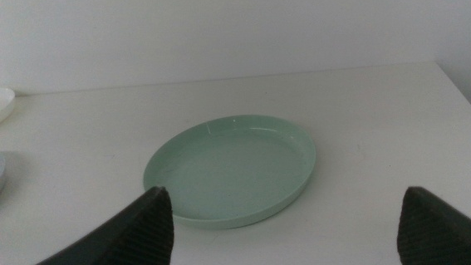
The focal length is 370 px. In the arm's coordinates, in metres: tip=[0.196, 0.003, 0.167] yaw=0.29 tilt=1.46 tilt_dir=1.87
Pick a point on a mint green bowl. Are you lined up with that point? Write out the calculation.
Mint green bowl: pixel (233, 169)
Going straight down, the gripper lands: below the picture
Offset right in the picture ≈ -0.059 m
Offset up in the picture ≈ 0.248 m
Picture right, in the arm's axes = (cos(yaw), sin(yaw)) = (cos(0.29), sin(0.29)) = (0.958, 0.286)
Picture up, in the arm's axes = (-sin(yaw), cos(yaw)) = (-0.286, 0.958)
Move = offset right * picture right + offset up * picture up = -0.059 * (0.958, 0.286) + 0.248 * (-0.286, 0.958) = (-0.127, 0.221) m
Target = tip + move = (0.196, 0.003) + (-0.127, 0.221) = (0.069, 0.224) m
Distance to move = sqrt((-0.127)^2 + 0.221^2) = 0.255 m
Lined up (within 0.02 m)? 0.255 >= 0.02, so no
